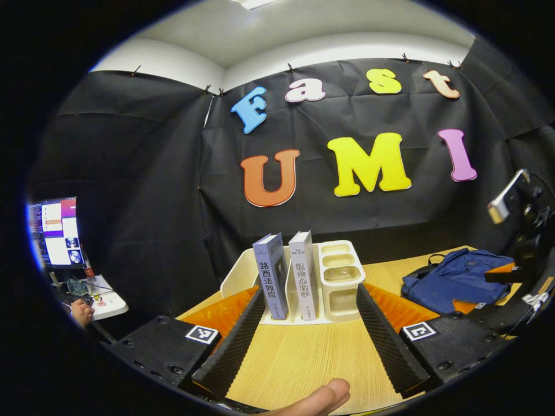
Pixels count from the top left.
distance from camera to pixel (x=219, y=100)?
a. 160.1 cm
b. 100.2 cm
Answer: b
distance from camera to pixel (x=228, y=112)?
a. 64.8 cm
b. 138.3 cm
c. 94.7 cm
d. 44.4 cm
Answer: c
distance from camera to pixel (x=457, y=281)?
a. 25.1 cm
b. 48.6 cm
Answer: a
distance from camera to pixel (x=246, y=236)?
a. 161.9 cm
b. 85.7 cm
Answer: b
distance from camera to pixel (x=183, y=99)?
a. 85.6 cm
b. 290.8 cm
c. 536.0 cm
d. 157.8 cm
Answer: a
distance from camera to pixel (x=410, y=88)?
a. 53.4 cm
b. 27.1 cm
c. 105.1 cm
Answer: a
